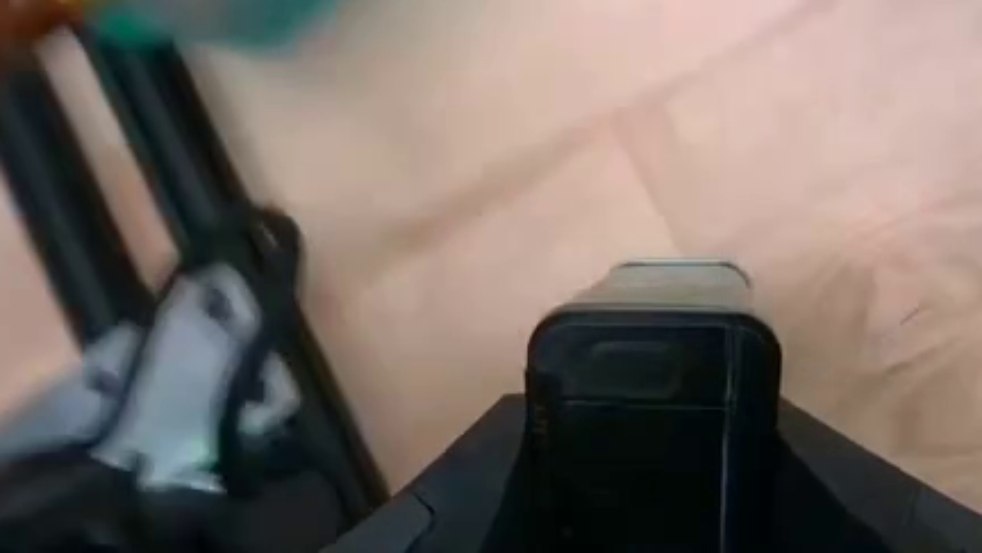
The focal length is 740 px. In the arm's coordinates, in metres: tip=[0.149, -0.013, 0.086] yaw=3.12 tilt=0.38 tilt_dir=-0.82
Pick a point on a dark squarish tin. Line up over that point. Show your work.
Dark squarish tin: at (648, 456)
Where the gripper would land: (628, 433)
Error right in the image ≈ 0.007 m
Error up in the image ≈ 0.003 m
Image right, in the arm's axes = (cos(yaw), sin(yaw)) = (cos(3.12), sin(3.12)) = (-1.000, 0.022)
Image up, in the arm's axes = (-sin(yaw), cos(yaw)) = (-0.022, -1.000)
Move = error right × image right + error up × image up = 0.007 × (-1.000, 0.022) + 0.003 × (-0.022, -1.000) = (-0.007, -0.003) m
Goal = tip + move = (0.149, -0.013) + (-0.007, -0.003) = (0.142, -0.016) m
Distance to move = √((-0.007)² + (-0.003)²) = 0.008 m
Already lined up (within 0.02 m)? 0.008 < 0.02, so yes
